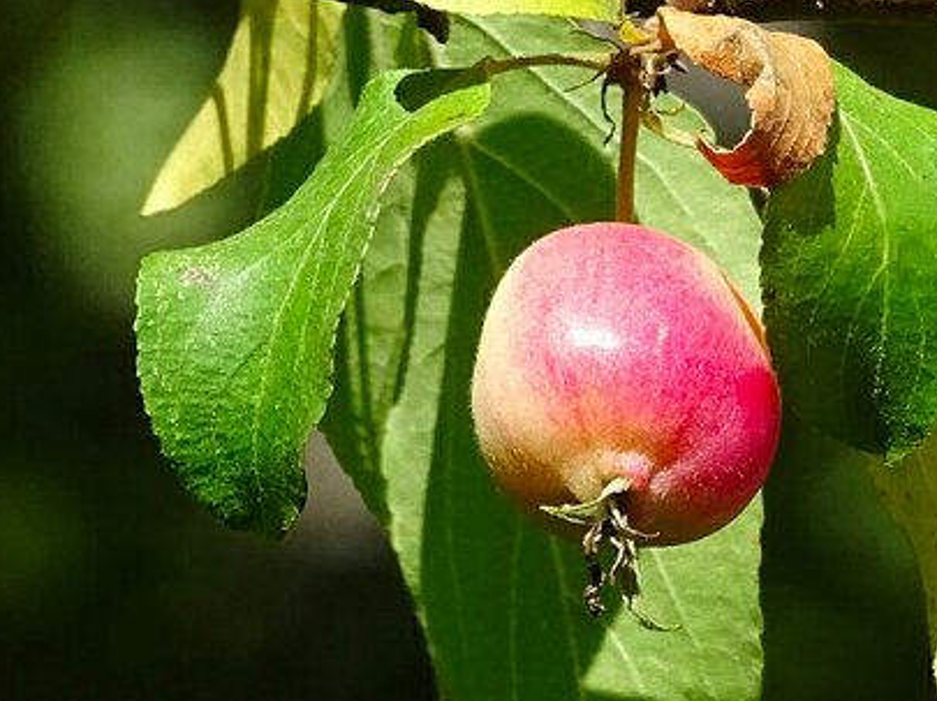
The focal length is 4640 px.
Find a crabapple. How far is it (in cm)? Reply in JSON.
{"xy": [623, 392], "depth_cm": 37.5}
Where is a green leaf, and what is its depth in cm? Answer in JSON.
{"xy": [496, 572], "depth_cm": 45.1}
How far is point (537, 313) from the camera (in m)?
0.382
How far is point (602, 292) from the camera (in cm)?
38.0
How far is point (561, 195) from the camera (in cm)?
44.2
